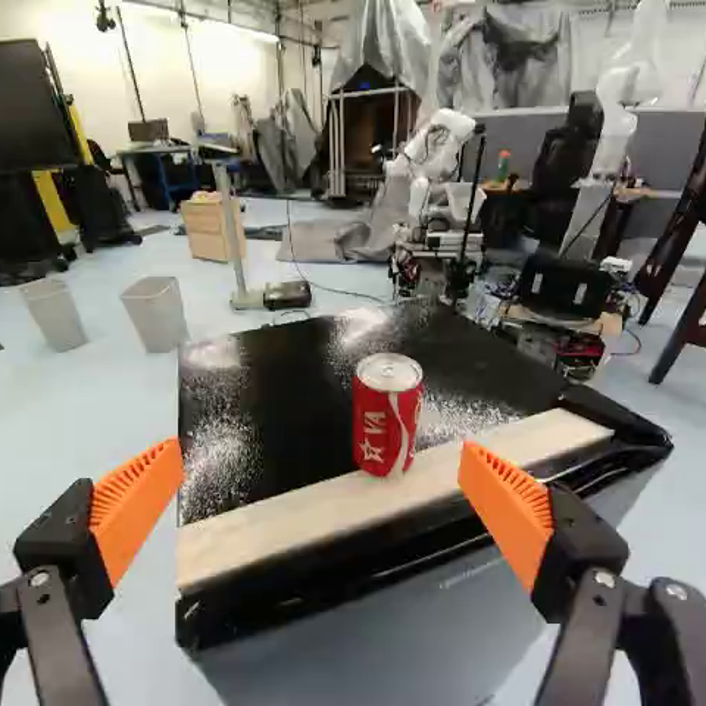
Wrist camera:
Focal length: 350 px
<question>Does the can at pixel [386, 416] fit in 0.089 meters of space side to side? Return a boolean.</question>
<answer>True</answer>
<question>how big is the can at pixel [386, 416] lengthwise
(in m) Roughly is fine. Tell me briefly.</question>
<answer>Looks like 0.11 meters.</answer>
